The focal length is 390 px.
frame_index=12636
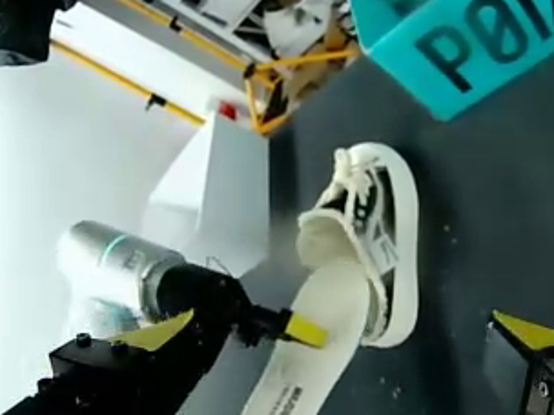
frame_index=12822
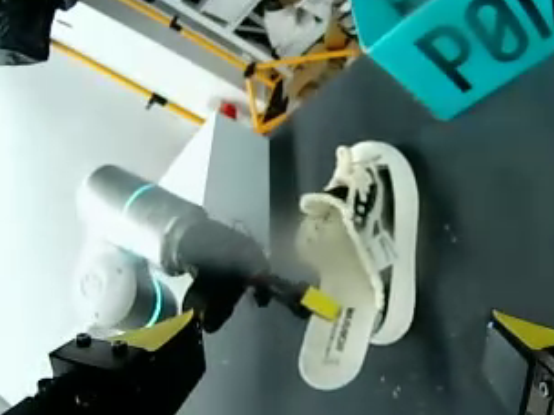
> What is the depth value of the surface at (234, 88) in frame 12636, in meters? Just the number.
2.521
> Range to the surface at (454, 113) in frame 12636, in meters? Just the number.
0.431
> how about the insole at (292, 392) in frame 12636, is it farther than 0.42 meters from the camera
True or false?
false
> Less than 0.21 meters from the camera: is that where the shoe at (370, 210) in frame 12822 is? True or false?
false
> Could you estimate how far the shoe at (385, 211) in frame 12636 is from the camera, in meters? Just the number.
0.420
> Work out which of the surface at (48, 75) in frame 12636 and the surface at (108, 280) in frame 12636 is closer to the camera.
surface at (108, 280) in frame 12636
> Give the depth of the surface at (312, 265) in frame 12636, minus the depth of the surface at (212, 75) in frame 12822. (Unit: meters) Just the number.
-1.987
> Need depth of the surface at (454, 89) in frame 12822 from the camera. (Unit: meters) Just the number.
0.402
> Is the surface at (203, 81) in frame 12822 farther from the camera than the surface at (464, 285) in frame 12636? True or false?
true
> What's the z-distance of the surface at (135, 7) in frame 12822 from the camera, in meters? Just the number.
1.961
